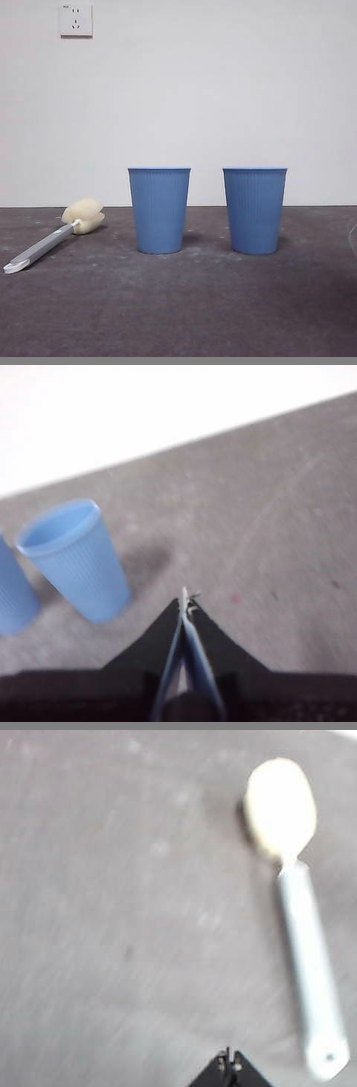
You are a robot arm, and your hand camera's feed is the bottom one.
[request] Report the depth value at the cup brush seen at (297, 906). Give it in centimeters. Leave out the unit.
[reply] 32.1
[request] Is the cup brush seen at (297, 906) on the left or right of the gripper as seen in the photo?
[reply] right
